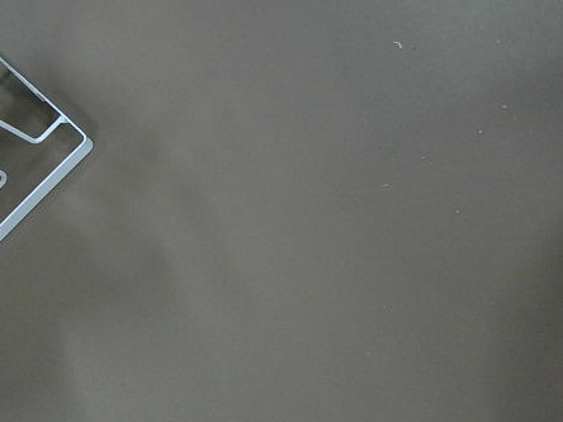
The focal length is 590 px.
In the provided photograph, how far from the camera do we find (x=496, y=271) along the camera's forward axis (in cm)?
38.0

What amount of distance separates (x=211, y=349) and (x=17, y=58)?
261 mm

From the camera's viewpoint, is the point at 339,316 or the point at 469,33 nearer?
the point at 339,316

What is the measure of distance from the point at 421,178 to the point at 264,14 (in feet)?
0.549

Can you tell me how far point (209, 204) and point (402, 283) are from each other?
137 mm

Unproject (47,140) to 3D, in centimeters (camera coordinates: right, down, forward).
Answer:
(-16.8, -5.1, 41.5)

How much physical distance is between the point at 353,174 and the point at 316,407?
0.151 m

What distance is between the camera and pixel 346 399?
36.6 centimetres

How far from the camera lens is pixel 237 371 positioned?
1.222 ft

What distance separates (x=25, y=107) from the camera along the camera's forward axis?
1.387 feet

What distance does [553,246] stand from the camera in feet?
1.256

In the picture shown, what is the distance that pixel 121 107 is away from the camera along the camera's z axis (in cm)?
42.1

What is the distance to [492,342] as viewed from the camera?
370 mm

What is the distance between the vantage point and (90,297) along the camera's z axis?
38.8cm

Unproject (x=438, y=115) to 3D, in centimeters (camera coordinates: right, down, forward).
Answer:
(10.8, -6.6, 40.8)

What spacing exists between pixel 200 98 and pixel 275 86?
54 millimetres

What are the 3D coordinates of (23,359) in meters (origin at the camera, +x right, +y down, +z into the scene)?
(-0.167, 0.096, 0.380)

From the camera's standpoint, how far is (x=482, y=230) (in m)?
0.387

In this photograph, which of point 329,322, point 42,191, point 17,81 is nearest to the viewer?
point 329,322

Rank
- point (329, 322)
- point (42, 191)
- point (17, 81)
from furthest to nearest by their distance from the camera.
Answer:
point (17, 81), point (42, 191), point (329, 322)

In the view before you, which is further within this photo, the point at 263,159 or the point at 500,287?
the point at 263,159

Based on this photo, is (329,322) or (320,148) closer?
(329,322)

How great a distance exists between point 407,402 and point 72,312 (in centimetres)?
22.0
